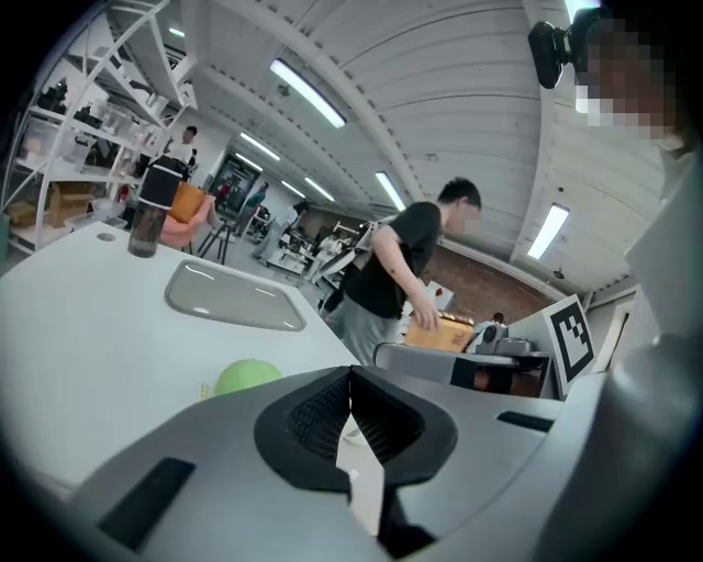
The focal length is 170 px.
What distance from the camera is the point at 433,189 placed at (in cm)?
261.6

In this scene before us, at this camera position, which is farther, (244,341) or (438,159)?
(438,159)

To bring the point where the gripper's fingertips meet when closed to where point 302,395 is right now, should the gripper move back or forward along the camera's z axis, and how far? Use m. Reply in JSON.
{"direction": "back", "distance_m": 0.039}

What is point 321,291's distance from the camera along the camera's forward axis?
398.2cm

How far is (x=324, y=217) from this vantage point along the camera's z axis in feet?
19.390

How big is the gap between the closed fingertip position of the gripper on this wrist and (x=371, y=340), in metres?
0.753

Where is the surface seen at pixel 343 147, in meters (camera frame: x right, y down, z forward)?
(-0.131, -2.697, 2.818)

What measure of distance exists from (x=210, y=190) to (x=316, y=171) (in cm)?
379.5

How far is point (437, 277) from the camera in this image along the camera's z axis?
3617mm

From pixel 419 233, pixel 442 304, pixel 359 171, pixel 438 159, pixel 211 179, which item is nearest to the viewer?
pixel 419 233

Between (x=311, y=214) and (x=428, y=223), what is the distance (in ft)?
20.994

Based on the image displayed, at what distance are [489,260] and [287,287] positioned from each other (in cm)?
370.7

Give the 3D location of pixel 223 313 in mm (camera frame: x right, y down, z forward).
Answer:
(-280, 71, 314)

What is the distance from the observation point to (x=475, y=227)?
9.080ft

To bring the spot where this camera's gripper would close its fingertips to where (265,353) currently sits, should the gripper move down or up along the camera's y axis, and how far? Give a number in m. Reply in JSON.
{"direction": "down", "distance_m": 0.091}

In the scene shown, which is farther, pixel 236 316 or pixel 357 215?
pixel 357 215

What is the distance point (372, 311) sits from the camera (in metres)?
0.790

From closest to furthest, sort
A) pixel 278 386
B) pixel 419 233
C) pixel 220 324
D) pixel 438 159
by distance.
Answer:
pixel 278 386 < pixel 220 324 < pixel 419 233 < pixel 438 159

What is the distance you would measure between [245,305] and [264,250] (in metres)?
3.431

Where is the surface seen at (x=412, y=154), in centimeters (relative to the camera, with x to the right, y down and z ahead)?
(95.9, -195.2, 209.5)

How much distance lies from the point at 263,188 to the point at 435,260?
477.0cm

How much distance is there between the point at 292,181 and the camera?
511.7cm

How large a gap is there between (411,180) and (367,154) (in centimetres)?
97.8

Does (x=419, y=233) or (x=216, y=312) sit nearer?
(x=216, y=312)

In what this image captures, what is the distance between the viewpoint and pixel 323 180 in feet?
15.870

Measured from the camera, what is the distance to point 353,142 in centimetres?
252.2

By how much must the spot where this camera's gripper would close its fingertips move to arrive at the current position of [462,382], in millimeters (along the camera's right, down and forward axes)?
(71, 17, -18)
